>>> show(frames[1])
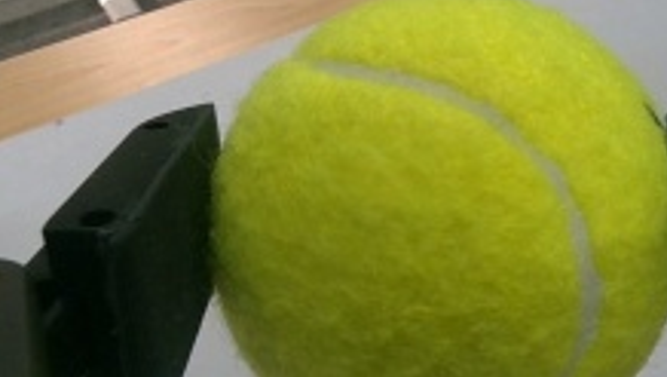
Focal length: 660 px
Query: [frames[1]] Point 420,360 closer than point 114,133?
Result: yes
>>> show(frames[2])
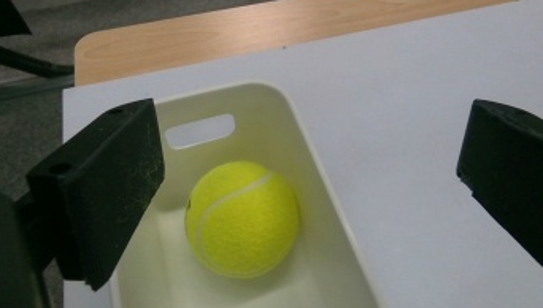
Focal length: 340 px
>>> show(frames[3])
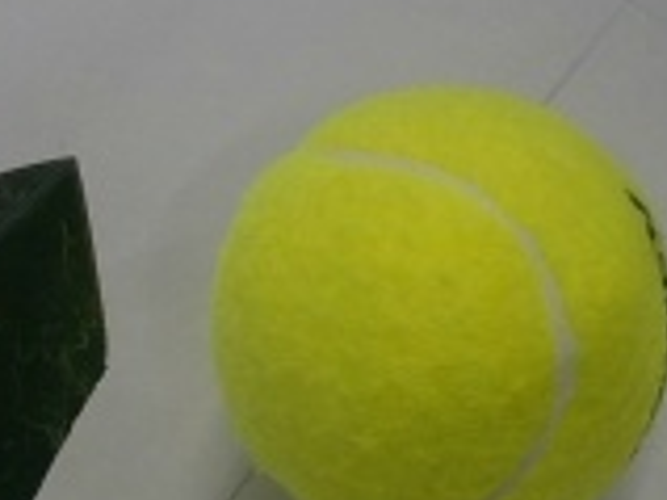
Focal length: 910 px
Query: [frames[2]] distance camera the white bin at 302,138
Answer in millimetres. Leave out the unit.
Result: 170
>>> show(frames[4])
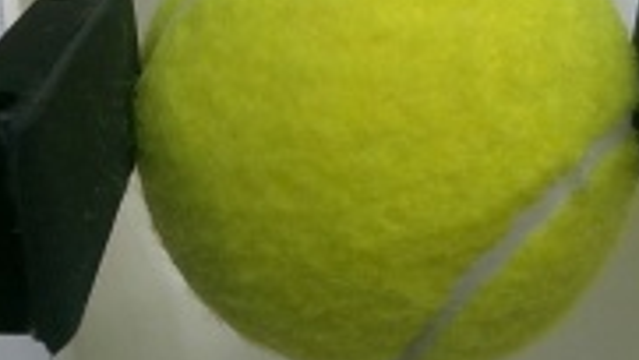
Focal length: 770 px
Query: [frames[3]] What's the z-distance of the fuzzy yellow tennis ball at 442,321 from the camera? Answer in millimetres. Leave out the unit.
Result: 101
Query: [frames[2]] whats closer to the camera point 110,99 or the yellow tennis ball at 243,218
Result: yellow tennis ball at 243,218
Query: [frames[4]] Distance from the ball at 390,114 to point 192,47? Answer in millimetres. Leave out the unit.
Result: 27
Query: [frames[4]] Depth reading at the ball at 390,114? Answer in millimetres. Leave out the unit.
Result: 86
